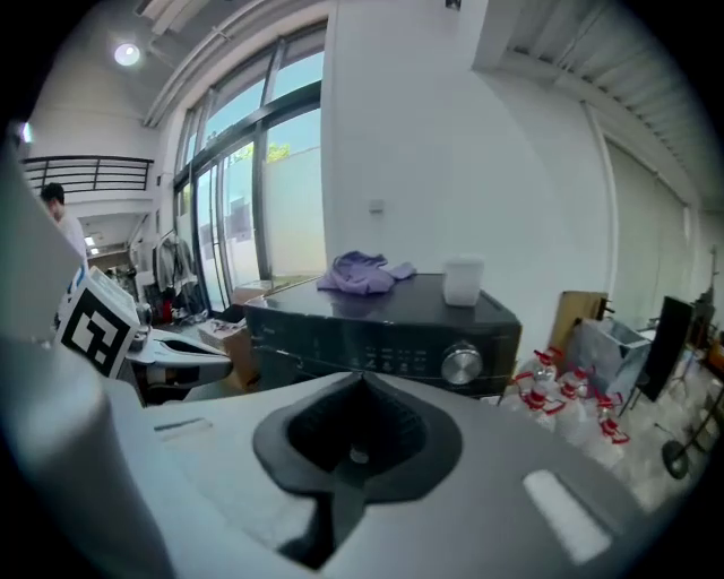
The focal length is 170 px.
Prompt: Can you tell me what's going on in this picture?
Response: A wide-angle view over a gripper shows a dark front-control appliance against a white wall in a bright, high-ceilinged room, with tall windows and a person to the left and clear jugs with red handles on the floor to the right.

Prompt: How far is the silver control knob at x=462, y=364 from me, looking through this camera, in centimeters? A rough figure will do. Say it as you would aloud.
Response: twenty-two centimetres

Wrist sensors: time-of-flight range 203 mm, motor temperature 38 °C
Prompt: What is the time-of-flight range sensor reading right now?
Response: The time-of-flight range sensor reads 203 mm.

Prompt: does the small white container at x=462, y=284 sit closer to the lens than the surface at x=246, y=233 does
Response: yes

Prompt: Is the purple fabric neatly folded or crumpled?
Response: The purple fabric is crumpled in a loose heap.

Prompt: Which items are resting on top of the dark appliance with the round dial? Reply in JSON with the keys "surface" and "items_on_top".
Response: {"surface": "dark appliance", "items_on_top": ["purple cloth", "white container"]}

Prompt: Hey, which is nearer the camera, the surface at x=206, y=316 or the surface at x=299, y=143?
Response: the surface at x=299, y=143

Prompt: Find the depth of the washing machine at x=385, y=328. [centimeters] A rough figure will do. Say it as you would aloud.
Response: twenty-five centimetres

